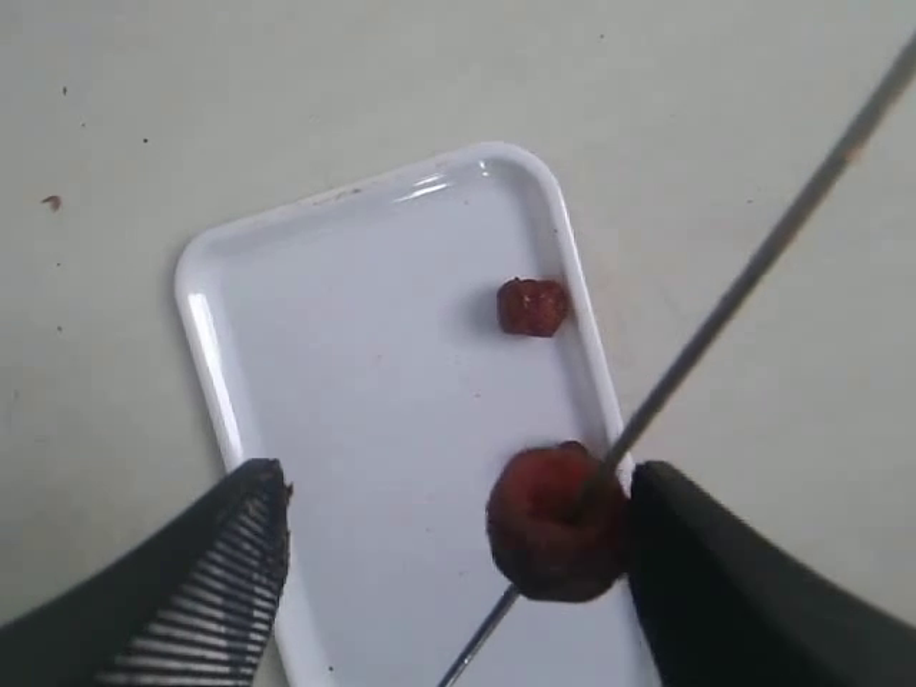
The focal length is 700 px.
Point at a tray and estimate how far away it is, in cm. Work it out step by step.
Pixel: (354, 358)
Edges: (351, 187), (479, 620)
Size in the image = sqrt((479 - 351)^2 + (620 - 187)^2) = 452 px
Real size: about 20.7 cm
Depth = focal length * real size / size in the image = 700 * 20.7 / 452 = 32.1 cm
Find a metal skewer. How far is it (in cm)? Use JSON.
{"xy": [898, 78], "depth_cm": 24.7}
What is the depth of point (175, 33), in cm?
33.5
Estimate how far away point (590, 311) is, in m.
0.283
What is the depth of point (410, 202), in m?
0.306
